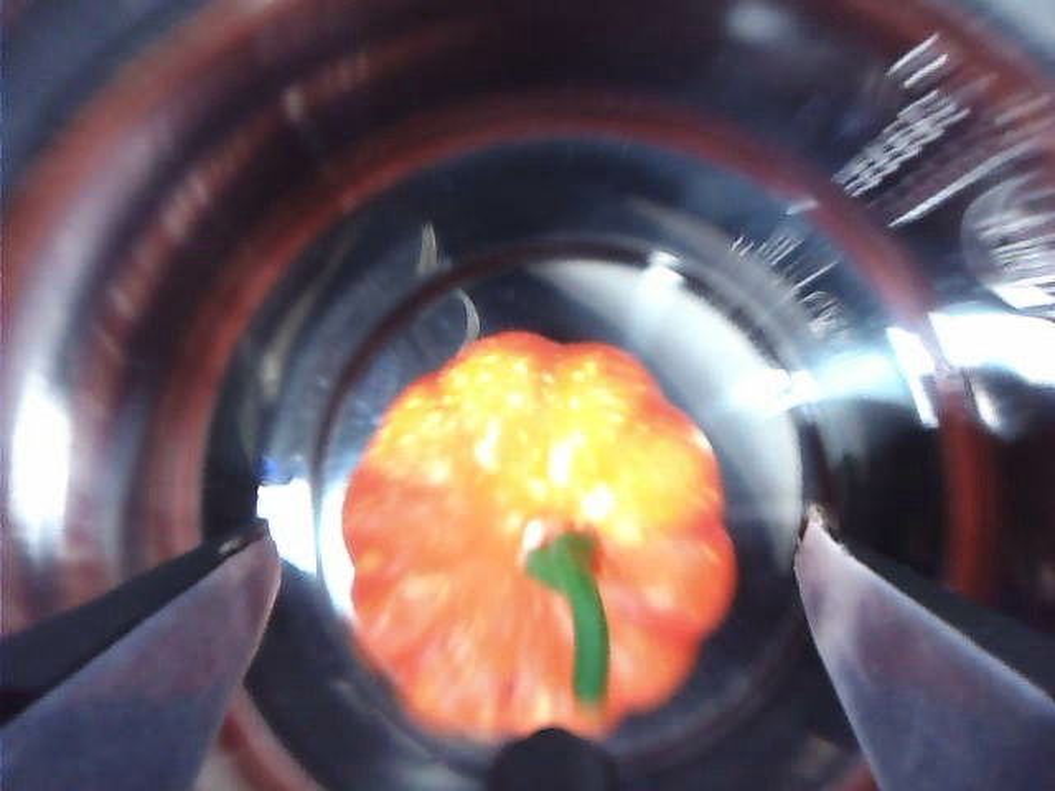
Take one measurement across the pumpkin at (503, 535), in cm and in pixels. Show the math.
Physical span ≈ 6.4 cm
Edge pixels: (347, 543), (723, 526)
Span in pixels = sqrt((723 - 347)^2 + (543 - 526)^2) = 376 px
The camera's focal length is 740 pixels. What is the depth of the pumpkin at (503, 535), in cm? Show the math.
Distance from the camera = focal length * physical span / span in pixels = 740 * 6.4 / 376 = 12.6 cm
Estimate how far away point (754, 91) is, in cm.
15.7
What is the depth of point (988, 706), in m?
0.071
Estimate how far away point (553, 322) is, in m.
0.203
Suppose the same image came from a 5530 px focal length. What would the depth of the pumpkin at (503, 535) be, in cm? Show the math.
Distance from the camera = focal length * physical span / span in pixels = 5530 * 6.4 / 376 = 94.1 cm
